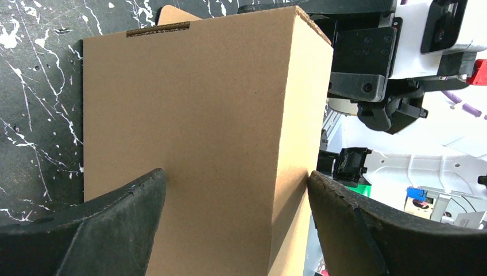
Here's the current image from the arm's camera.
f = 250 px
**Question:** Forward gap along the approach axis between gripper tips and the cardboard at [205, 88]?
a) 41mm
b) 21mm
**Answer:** b

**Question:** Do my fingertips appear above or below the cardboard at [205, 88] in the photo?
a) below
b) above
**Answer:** a

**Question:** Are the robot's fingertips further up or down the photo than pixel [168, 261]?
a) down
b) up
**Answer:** b

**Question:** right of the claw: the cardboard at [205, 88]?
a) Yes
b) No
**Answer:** b

